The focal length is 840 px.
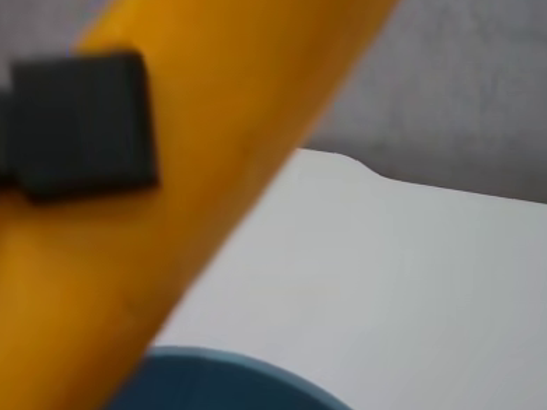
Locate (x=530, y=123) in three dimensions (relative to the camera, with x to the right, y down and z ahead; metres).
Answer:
(0.164, -0.052, 0.549)

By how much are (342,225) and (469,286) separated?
0.345ft

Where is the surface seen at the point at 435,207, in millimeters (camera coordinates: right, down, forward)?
(106, 2, 558)

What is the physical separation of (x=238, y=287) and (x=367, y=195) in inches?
5.01

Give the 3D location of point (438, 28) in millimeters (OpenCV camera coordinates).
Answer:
(105, -113, 547)

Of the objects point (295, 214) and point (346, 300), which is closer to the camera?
point (346, 300)

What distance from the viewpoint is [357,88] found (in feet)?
2.00

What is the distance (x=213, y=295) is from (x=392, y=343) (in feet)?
0.39

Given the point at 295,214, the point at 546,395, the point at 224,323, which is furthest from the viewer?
the point at 295,214

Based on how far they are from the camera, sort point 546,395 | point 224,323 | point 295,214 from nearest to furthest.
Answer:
point 546,395, point 224,323, point 295,214

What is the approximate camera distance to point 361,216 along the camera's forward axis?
0.56 m

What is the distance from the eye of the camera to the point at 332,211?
0.57 meters

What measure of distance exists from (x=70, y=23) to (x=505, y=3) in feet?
1.29

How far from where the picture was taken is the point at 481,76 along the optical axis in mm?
549

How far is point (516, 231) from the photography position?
0.52 metres

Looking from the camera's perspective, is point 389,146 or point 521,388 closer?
point 521,388

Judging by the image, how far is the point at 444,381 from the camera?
41.3cm

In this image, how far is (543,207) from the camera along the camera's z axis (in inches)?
21.26

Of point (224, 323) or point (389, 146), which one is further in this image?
point (389, 146)

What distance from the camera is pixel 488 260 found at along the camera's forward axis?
0.50 meters

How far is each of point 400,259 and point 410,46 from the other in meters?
0.15

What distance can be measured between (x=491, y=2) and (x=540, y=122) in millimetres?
84

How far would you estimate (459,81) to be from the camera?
561 mm
